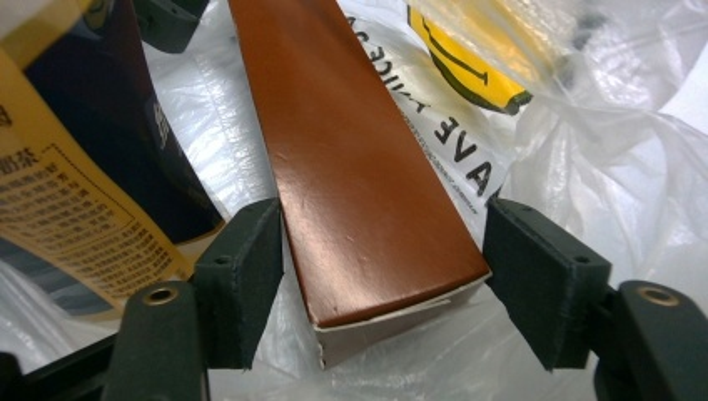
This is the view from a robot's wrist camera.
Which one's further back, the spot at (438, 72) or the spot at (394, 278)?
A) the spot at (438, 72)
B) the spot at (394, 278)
A

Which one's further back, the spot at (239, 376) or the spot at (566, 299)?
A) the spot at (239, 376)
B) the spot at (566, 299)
A

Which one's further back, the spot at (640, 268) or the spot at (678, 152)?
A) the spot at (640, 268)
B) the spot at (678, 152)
B

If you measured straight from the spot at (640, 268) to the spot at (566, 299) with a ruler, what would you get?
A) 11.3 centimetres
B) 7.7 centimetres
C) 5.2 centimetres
A

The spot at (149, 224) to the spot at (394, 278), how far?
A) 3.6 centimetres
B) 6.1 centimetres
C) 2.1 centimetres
B

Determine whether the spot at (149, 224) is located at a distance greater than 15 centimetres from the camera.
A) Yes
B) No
B

